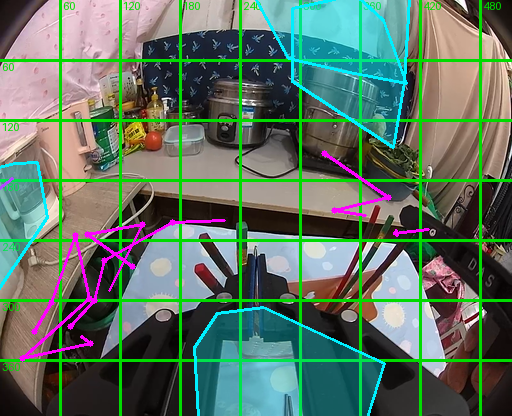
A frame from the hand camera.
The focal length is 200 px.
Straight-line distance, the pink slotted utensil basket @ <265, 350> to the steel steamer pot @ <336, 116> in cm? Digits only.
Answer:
61.6
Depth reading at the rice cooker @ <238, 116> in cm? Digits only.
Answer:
64.0
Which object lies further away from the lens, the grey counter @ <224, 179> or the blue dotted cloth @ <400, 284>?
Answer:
grey counter
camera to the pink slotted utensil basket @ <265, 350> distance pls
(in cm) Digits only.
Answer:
20.0
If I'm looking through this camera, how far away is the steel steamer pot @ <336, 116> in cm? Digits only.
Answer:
52.7
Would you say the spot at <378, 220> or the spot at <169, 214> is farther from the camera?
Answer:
spot at <169, 214>
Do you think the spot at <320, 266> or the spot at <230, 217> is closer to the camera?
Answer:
spot at <320, 266>
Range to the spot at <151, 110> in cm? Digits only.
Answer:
70.6
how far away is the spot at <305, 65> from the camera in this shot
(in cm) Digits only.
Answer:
72.5
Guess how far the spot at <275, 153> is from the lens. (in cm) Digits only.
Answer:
74.8
